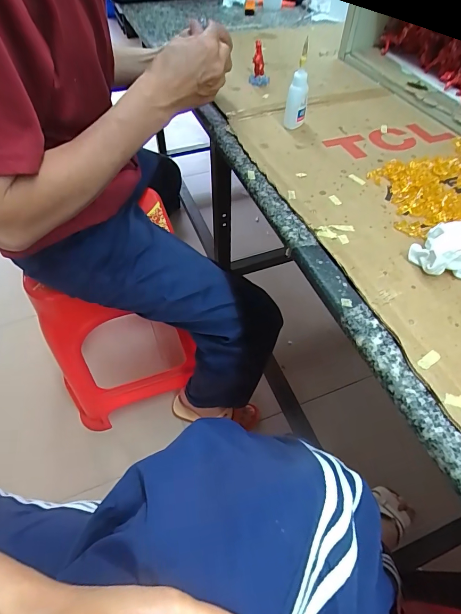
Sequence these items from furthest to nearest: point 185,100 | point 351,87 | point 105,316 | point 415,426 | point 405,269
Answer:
point 105,316 > point 351,87 > point 185,100 > point 405,269 > point 415,426

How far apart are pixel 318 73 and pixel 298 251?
0.415 metres

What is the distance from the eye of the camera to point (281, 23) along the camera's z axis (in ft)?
2.520

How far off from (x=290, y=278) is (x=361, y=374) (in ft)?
1.284

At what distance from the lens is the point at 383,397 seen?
3.342 ft

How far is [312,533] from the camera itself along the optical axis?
230 millimetres

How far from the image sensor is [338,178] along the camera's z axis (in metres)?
0.394

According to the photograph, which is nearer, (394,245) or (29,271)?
(394,245)

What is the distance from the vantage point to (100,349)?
44.88 inches

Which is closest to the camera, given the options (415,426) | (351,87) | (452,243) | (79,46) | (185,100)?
(415,426)

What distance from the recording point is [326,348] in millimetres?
1100

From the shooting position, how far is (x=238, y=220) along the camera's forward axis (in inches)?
59.96

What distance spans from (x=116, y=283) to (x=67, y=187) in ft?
0.632

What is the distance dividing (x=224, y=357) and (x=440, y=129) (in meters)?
0.467

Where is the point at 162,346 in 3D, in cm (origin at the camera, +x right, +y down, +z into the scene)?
(-21.4, 12.3, 109.3)

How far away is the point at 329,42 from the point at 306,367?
2.661 feet

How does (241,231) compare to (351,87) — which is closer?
(351,87)

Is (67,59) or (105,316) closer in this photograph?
(67,59)

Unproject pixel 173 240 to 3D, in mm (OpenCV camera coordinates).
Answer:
(-102, -120, 627)

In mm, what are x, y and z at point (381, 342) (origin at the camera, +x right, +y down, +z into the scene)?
(119, 28, 274)

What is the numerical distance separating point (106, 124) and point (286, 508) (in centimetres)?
38.5

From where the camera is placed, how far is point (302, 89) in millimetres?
434

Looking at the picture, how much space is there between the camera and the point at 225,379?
0.671 m
